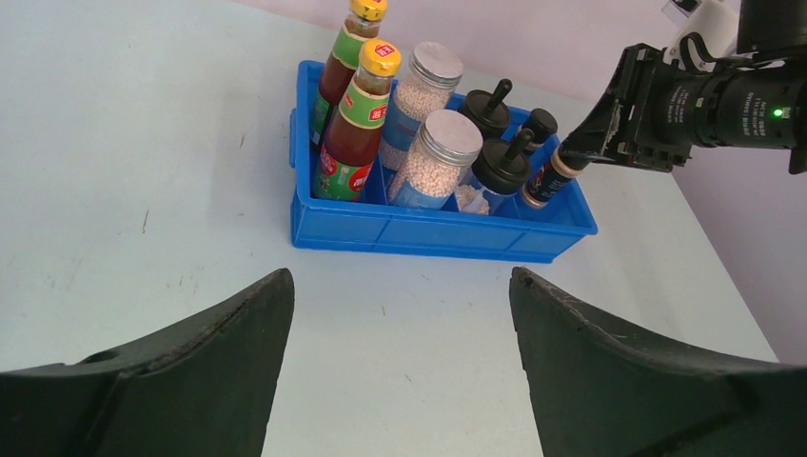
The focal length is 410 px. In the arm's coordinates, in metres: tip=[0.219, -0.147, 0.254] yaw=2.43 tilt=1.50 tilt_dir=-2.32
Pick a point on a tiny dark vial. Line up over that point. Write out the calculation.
Tiny dark vial: at (549, 179)
Spot straight below the gripper: (294, 410)
Offset right in the picture: about 0.246 m
Offset up in the picture: about 0.255 m
Picture right, in the arm's axes = (cos(yaw), sin(yaw)) = (cos(2.43), sin(2.43)) = (-0.757, 0.653)
Picture up, in the arm's axes = (-sin(yaw), cos(yaw)) = (-0.653, -0.757)
Move = offset right * picture right + offset up * picture up = 0.246 * (-0.757, 0.653) + 0.255 * (-0.653, -0.757) = (-0.353, -0.032) m
New position = tip + move = (0.219, -0.147) + (-0.353, -0.032) = (-0.134, -0.179) m
Distance to move = sqrt((-0.353)^2 + (-0.032)^2) = 0.354 m
Lined up already (within 0.02 m)? 0.354 >= 0.02, so no
